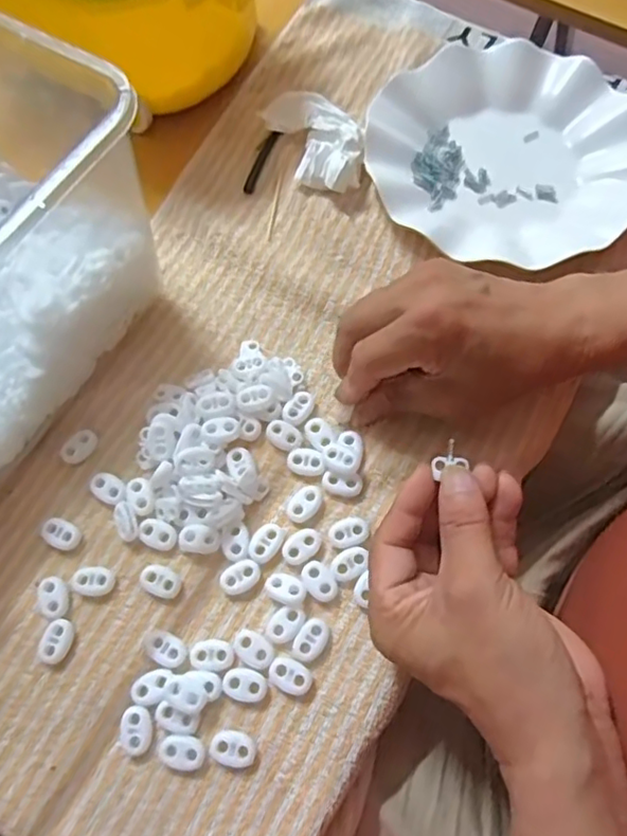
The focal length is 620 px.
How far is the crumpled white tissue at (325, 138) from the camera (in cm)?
42.1
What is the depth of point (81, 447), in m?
0.357
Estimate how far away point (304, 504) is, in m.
0.341
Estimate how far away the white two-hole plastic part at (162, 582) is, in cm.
33.2
